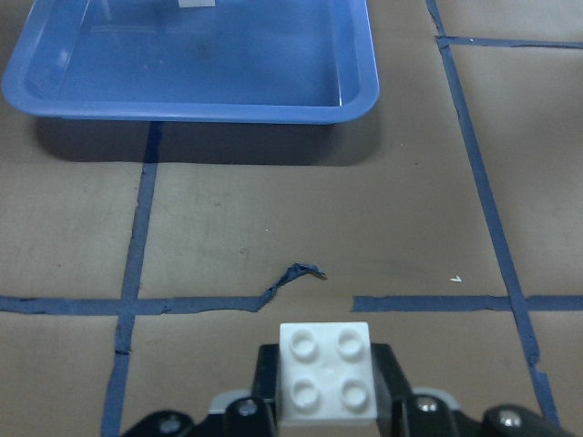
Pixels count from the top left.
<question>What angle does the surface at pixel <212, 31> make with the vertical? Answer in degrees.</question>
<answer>90°.</answer>
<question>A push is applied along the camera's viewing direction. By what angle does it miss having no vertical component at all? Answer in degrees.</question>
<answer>62°.</answer>
